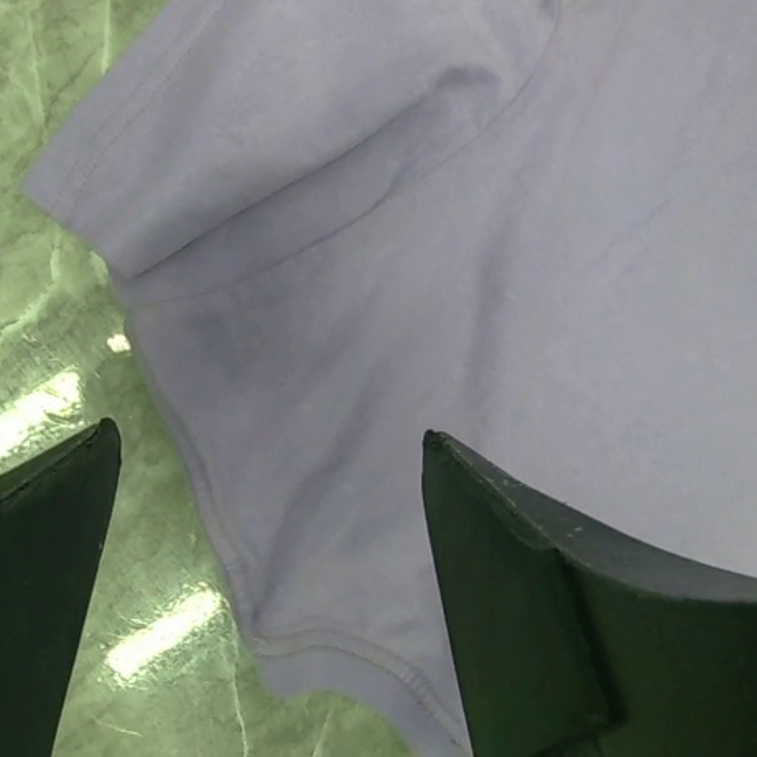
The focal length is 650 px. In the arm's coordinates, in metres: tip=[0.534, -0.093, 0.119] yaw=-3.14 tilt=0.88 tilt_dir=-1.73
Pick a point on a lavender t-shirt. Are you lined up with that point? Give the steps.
Lavender t-shirt: pixel (389, 204)
Where the gripper would land if lowered straight down: (232, 406)
Error right in the image ≈ 0.060 m
Error up in the image ≈ 0.079 m
Image right, in the arm's axes = (cos(yaw), sin(yaw)) = (cos(-3.14), sin(-3.14)) = (-1.000, -0.002)
Image up, in the arm's axes = (-sin(yaw), cos(yaw)) = (0.002, -1.000)
Move = error right * image right + error up * image up = 0.060 * (-1.000, -0.002) + 0.079 * (0.002, -1.000) = (-0.060, -0.079) m
New position = tip + move = (0.534, -0.093) + (-0.060, -0.079) = (0.474, -0.172) m
Length of the move = sqrt((-0.060)^2 + (-0.079)^2) = 0.099 m
Lined up (within 0.02 m)? 0.099 >= 0.02, so no
